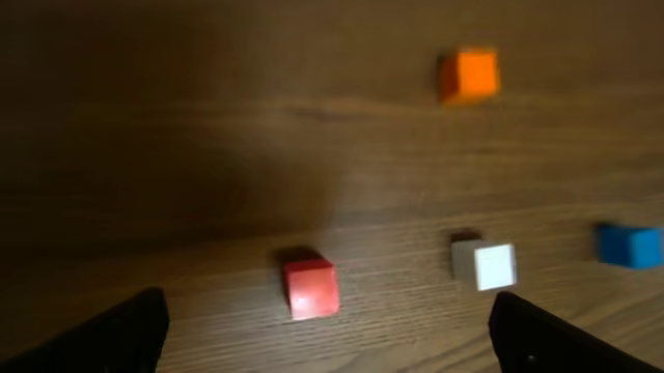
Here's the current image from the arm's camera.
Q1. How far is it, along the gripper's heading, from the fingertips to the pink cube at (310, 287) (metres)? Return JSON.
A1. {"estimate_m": 0.068}

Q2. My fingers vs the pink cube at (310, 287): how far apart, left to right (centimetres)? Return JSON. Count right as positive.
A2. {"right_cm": -1.2}

